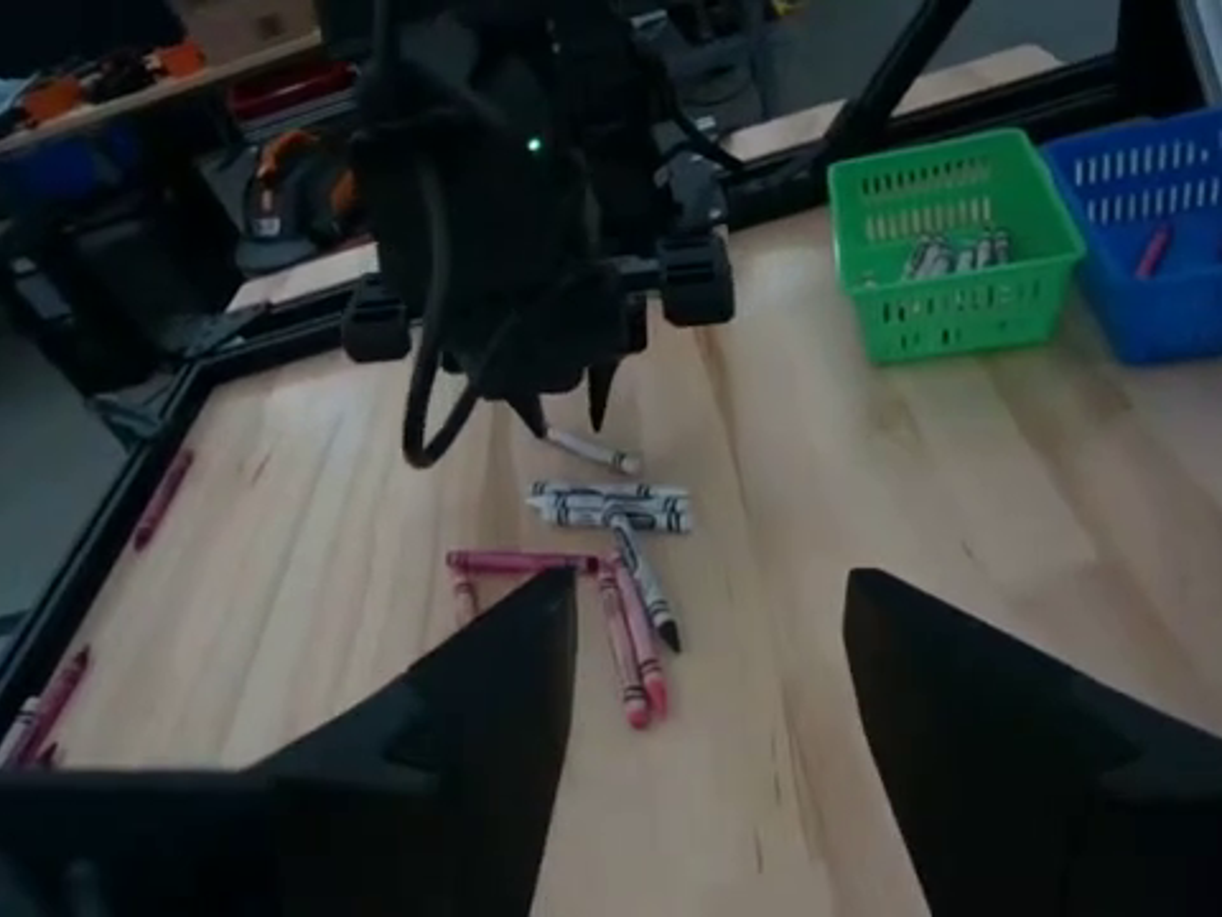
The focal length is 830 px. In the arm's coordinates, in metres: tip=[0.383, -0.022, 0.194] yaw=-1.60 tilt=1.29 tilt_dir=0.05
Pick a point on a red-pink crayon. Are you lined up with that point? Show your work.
Red-pink crayon: at (655, 678)
Spot straight below the gripper: below the picture
Gap right in the picture ≈ -0.060 m
Gap up in the picture ≈ 0.138 m
Picture right, in the arm's axes = (cos(yaw), sin(yaw)) = (cos(-1.60), sin(-1.60)) = (-0.029, -1.000)
Picture up, in the arm's axes = (-sin(yaw), cos(yaw)) = (1.000, -0.029)
Move = gap right · picture right + gap up · picture up = -0.060 · (-0.029, -1.000) + 0.138 · (1.000, -0.029) = (0.140, 0.056) m
Goal = tip + move = (0.383, -0.022) + (0.140, 0.056) = (0.523, 0.034) m
Length of the move = √(0.140² + 0.056²) = 0.151 m
Lined up (within 0.02 m)? 0.151 ≥ 0.02, so no
